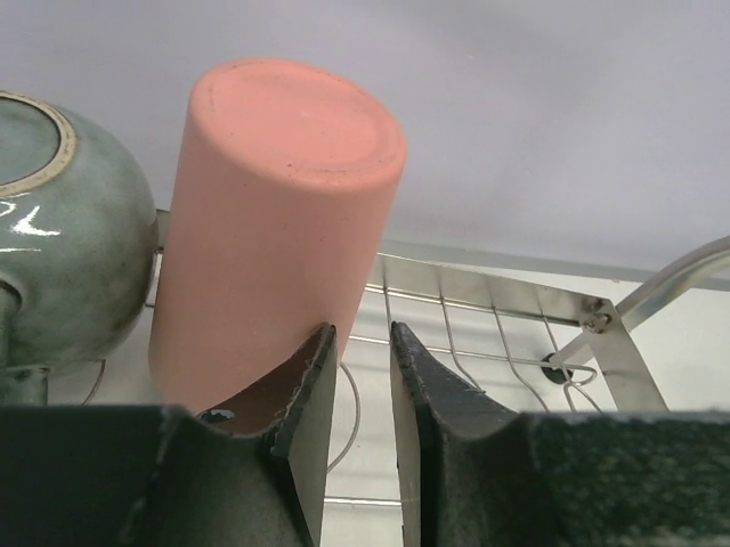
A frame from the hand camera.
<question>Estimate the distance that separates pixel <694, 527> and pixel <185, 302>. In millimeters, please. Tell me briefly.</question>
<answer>The distance of pixel <694, 527> from pixel <185, 302> is about 133 millimeters.</answer>
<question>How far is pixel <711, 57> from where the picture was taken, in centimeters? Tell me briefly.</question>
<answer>Relative to the camera, pixel <711, 57> sits at a depth of 30.8 centimeters.</answer>
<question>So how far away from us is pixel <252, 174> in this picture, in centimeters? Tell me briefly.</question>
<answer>The estimated depth of pixel <252, 174> from the camera is 10.5 centimeters.</answer>
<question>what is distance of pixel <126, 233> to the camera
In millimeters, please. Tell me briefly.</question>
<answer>The range from the camera to pixel <126, 233> is 150 millimeters.</answer>
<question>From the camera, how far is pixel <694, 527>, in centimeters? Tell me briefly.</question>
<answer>The range from the camera to pixel <694, 527> is 2.9 centimeters.</answer>
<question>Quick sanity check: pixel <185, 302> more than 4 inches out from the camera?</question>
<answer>Yes</answer>
